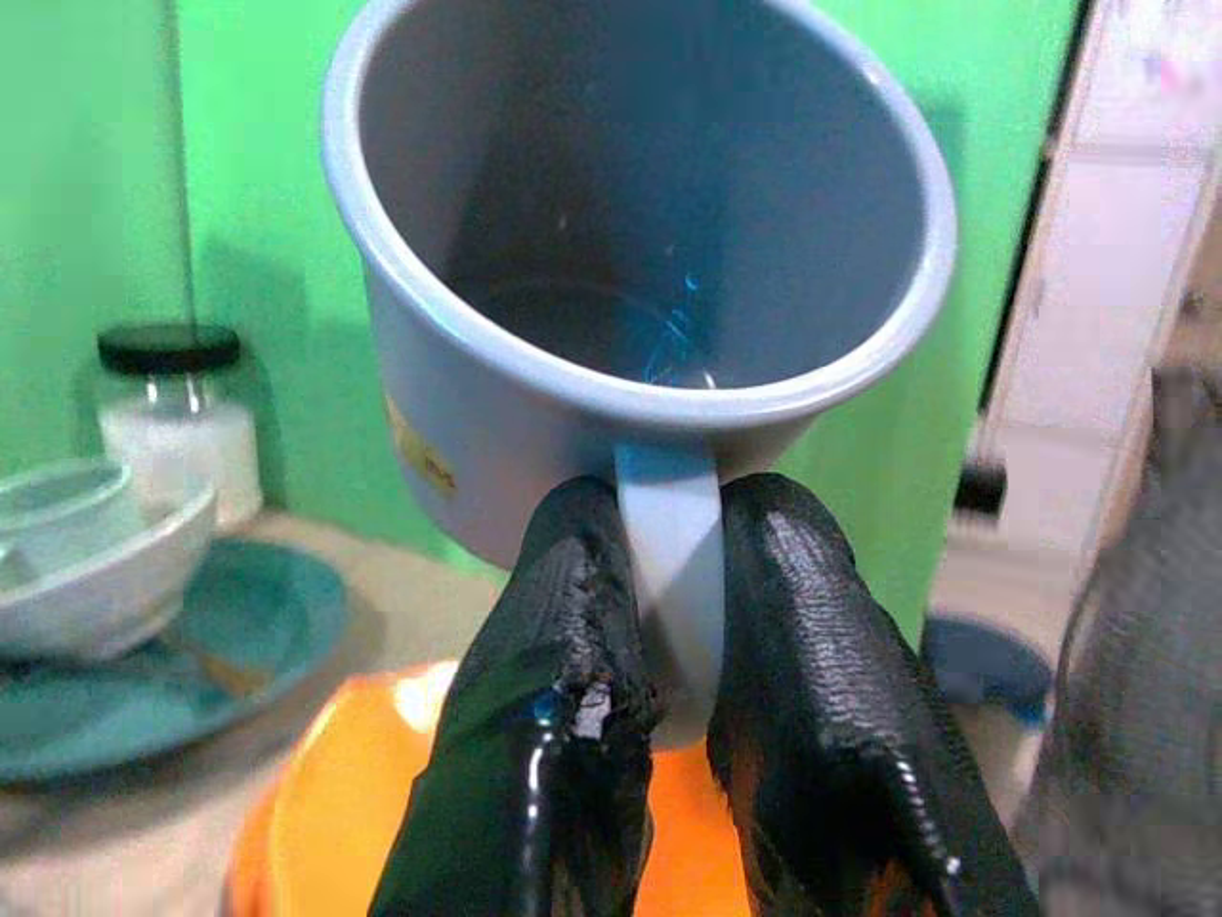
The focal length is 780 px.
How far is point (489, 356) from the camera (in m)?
0.078
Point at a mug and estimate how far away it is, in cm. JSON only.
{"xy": [652, 228], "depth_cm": 15.2}
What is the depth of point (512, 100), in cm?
12.2
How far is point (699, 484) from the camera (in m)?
0.083
